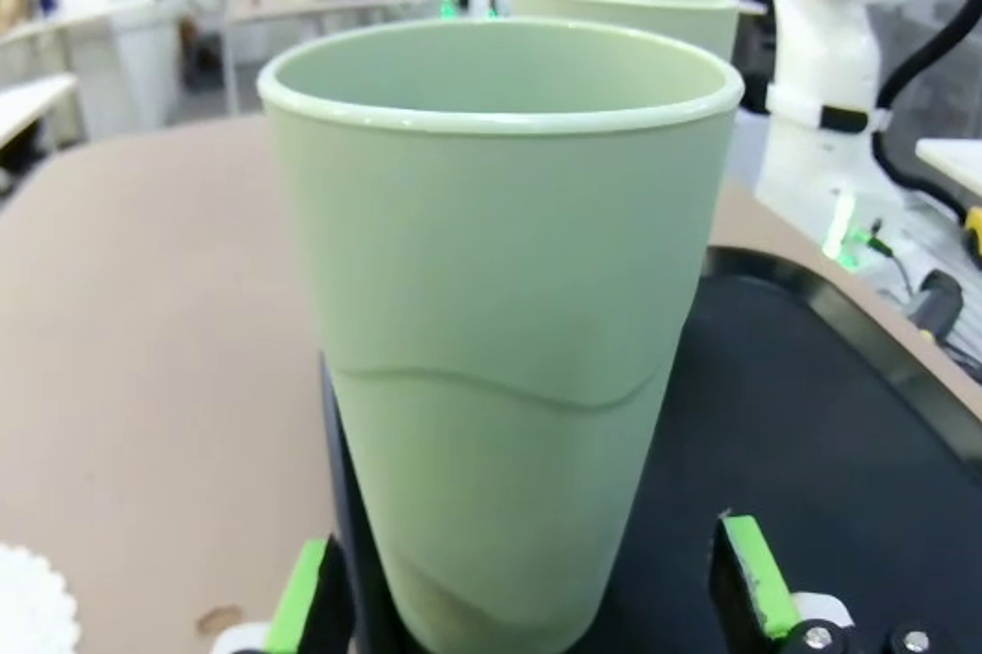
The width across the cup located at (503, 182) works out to 0.069 m.
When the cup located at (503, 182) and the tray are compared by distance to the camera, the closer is the cup.
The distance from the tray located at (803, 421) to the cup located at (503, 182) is 0.229 m.
